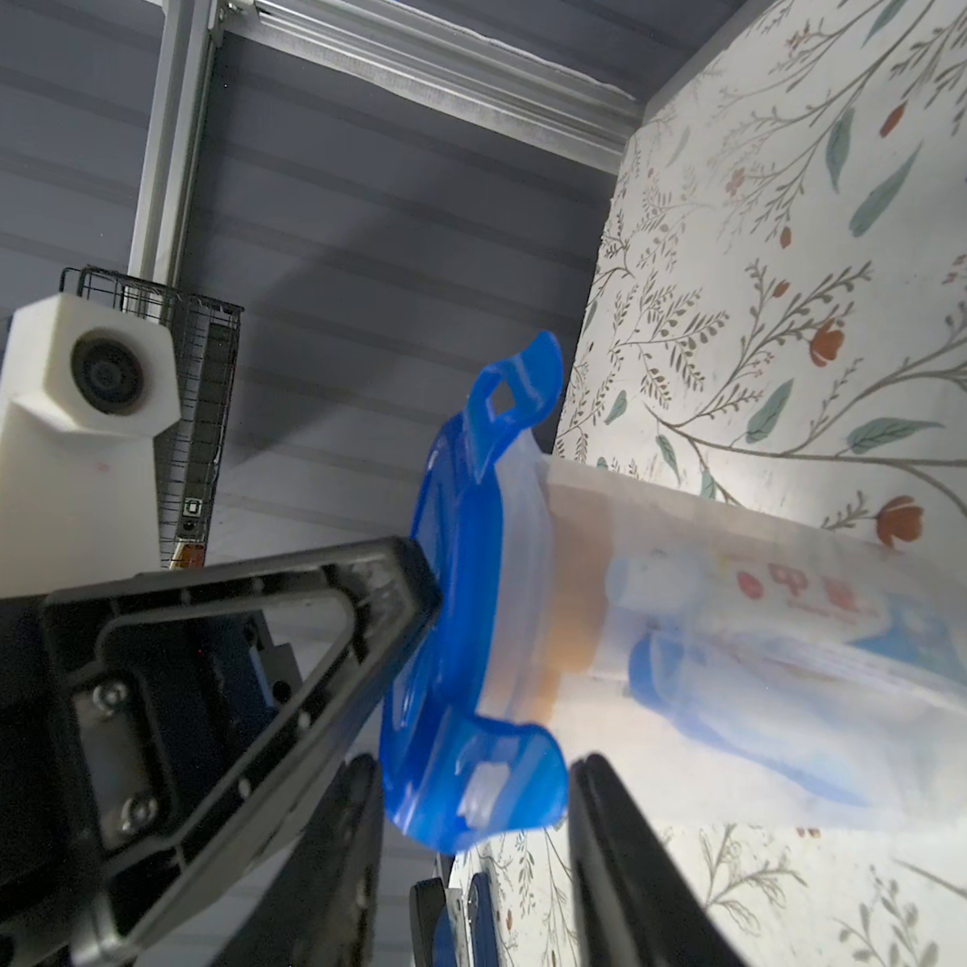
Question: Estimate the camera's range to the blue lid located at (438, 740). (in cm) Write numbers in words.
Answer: Nine centimetres

